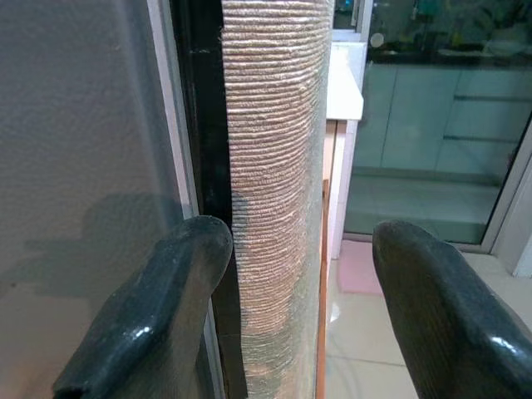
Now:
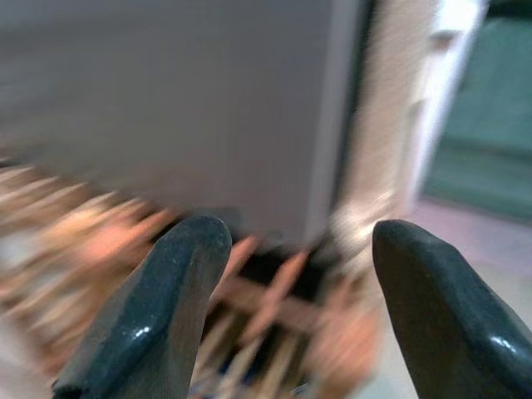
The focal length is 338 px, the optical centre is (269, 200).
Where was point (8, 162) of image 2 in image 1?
out of view
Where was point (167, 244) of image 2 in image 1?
on the gripper
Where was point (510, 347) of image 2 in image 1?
on the gripper
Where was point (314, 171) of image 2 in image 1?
out of view
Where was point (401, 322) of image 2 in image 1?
on the gripper
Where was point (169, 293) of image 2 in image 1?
on the gripper
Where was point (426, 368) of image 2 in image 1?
on the gripper
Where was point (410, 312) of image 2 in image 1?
on the gripper
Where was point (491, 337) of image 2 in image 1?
on the gripper
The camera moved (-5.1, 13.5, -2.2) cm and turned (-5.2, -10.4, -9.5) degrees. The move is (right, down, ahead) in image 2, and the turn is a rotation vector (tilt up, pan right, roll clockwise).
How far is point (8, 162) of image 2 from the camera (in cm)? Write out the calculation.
Same point in image 1: out of view, so can't triangulate
Depth ≈ 38.4 cm
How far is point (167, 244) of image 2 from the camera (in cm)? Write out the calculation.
Same point in image 1: it moves with the camera, so can't triangulate
Depth ≈ 7.3 cm
